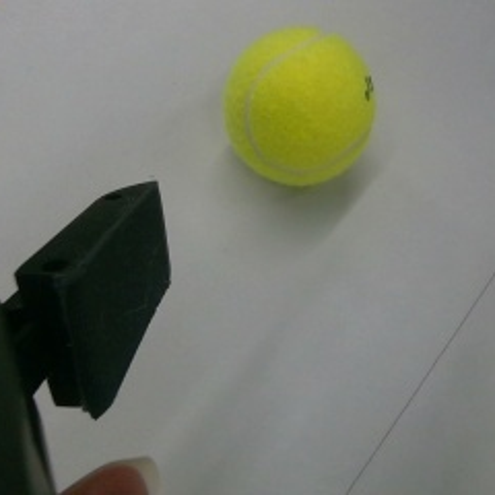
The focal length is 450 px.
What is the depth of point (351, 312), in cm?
19.2
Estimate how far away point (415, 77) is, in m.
0.261
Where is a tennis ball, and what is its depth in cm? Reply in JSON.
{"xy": [298, 91], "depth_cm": 16.6}
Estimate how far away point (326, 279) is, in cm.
19.7
